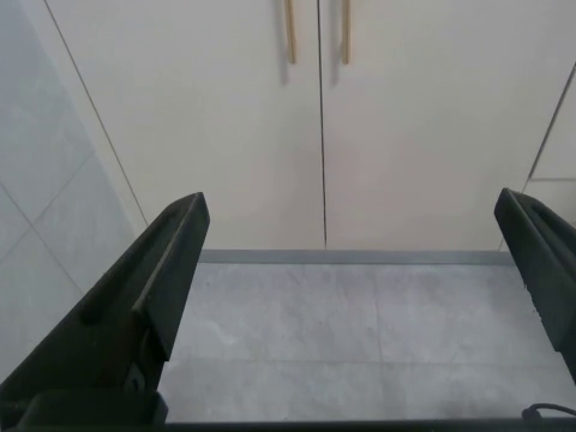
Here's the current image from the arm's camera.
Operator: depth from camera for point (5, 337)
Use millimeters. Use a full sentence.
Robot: Point (5, 337) sits 544 mm from the camera.
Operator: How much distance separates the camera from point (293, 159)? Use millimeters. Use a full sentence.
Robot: Looking through the camera, point (293, 159) is about 719 mm away.
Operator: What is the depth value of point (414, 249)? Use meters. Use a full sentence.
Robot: The depth of point (414, 249) is 0.867 m.
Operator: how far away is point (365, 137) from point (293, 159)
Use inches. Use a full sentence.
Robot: The Euclidean distance from point (293, 159) to point (365, 137) measures 5.4 in.
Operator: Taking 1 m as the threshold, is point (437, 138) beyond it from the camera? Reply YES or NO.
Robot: NO
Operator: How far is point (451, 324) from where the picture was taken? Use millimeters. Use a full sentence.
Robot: Relative to the camera, point (451, 324) sits at a depth of 833 mm.
